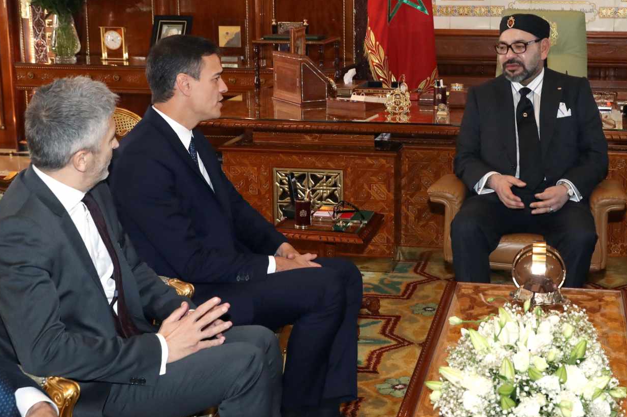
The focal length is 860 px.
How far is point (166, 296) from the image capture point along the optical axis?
105 inches

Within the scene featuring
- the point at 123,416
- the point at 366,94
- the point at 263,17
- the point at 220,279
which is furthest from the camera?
the point at 263,17

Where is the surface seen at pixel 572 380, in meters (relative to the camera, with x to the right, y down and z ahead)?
(0.55, 0.37, 1.84)

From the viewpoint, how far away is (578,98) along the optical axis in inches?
163

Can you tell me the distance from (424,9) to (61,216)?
13.0 ft

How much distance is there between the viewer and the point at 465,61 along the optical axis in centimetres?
718

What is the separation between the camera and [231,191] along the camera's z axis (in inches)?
135

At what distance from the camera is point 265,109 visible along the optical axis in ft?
16.3

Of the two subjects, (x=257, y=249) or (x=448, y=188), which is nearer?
(x=257, y=249)

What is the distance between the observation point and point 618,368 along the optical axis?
2.48 metres

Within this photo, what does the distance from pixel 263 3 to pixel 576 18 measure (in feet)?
10.3

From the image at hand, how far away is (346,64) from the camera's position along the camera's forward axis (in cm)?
731

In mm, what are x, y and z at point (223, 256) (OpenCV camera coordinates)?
(-311, 164, 2970)

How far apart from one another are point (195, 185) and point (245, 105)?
217 centimetres

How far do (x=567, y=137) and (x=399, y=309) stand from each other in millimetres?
1153

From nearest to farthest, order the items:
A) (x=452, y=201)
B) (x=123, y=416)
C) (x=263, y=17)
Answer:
(x=123, y=416)
(x=452, y=201)
(x=263, y=17)

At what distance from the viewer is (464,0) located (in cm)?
717

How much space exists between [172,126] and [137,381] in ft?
3.58

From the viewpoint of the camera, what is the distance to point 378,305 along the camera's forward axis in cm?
417

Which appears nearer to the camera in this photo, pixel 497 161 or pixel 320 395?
pixel 320 395

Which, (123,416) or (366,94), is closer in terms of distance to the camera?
(123,416)

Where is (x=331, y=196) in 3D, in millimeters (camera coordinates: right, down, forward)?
(101, -67, 4757)

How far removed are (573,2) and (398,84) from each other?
8.34 feet
